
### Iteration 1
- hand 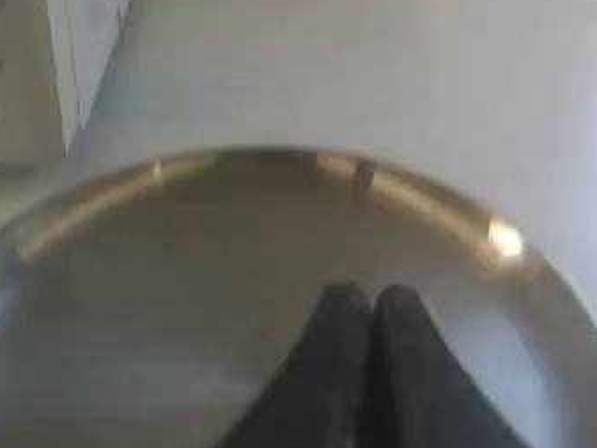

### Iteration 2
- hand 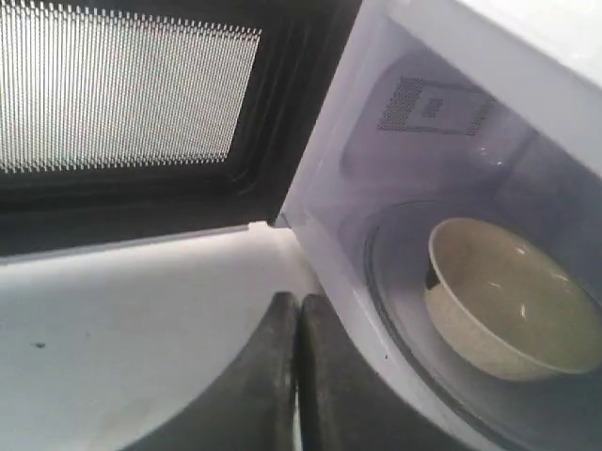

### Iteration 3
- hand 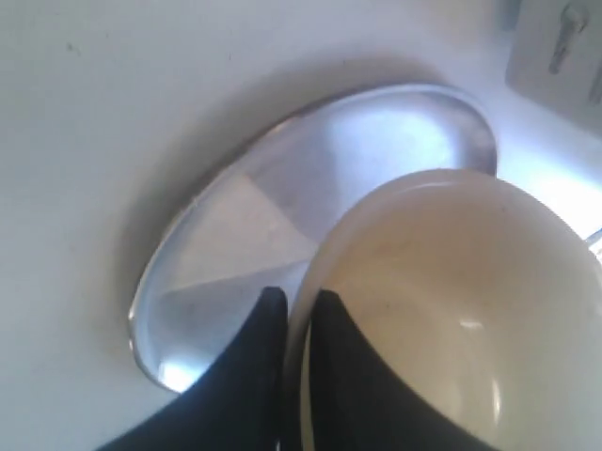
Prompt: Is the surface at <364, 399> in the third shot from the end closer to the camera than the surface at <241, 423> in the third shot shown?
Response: No.

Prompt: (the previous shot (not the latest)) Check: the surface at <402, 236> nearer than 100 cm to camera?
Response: Yes.

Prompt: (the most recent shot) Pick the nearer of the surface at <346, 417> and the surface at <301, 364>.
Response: The surface at <346, 417>.

